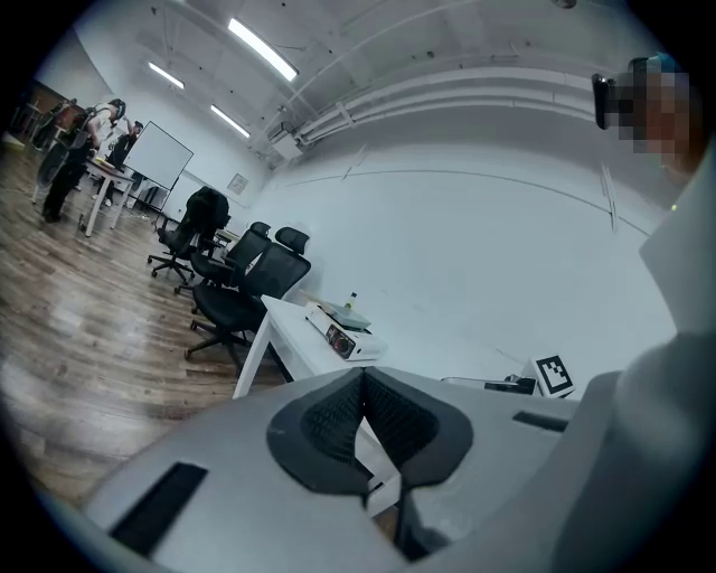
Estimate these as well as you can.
Which is the more faraway one, the surface at (317, 261) or the surface at (217, 353)? The surface at (317, 261).
What distance is the surface at (352, 340) from the camera at, in cm? 56.9 cm.
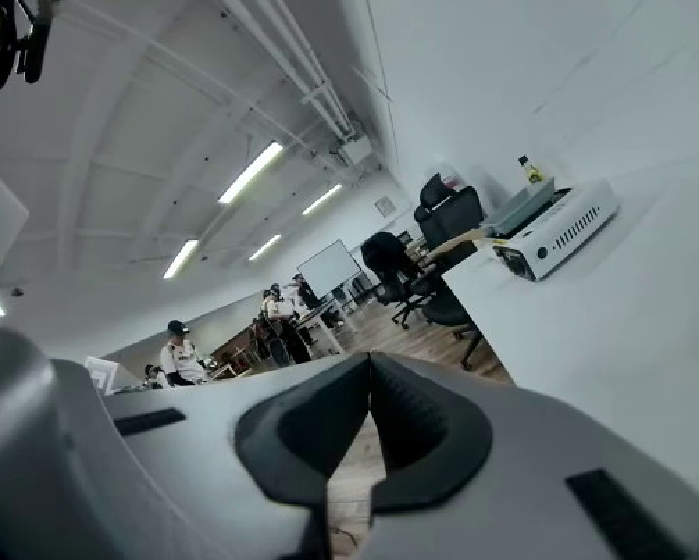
Which is the more faraway one, the surface at (267, 300) or the surface at (310, 224)? The surface at (310, 224).
What distance is the surface at (314, 275) from the camera at, in cm? 499.7 cm.
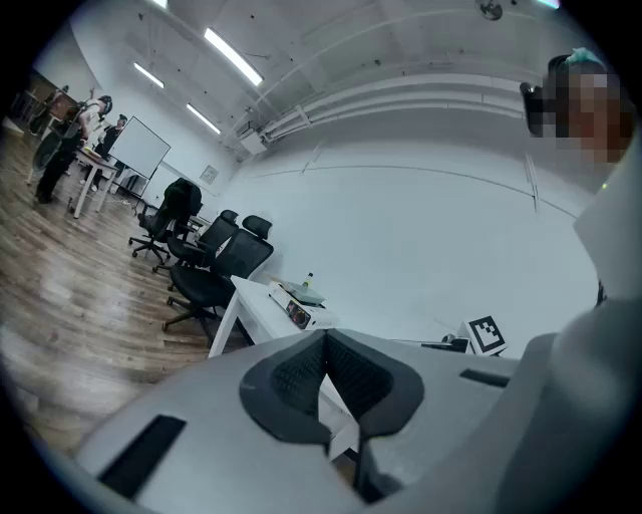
Which is the more faraway one, the surface at (274, 203) or the surface at (183, 256)? The surface at (274, 203).
What distance is the surface at (214, 336) from the camera at, in cm? 112.4 cm.
